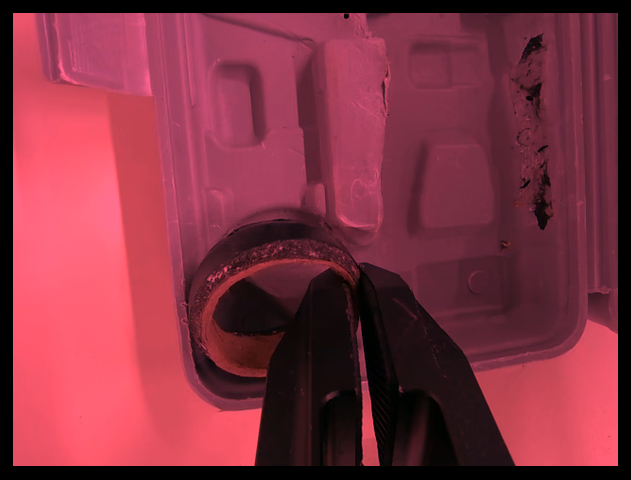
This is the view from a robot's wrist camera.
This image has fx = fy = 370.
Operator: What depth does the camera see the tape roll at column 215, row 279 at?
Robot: 8.3 cm.
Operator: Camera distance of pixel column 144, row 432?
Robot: 11.2 cm.
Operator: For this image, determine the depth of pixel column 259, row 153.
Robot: 10.1 cm.
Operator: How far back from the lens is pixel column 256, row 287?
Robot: 9.8 cm.
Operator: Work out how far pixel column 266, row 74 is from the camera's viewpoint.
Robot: 10.1 cm.
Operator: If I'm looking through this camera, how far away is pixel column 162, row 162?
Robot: 8.9 cm.
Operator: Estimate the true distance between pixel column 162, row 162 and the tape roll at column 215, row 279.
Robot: 3.2 cm.
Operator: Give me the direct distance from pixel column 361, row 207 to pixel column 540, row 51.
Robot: 7.2 cm.
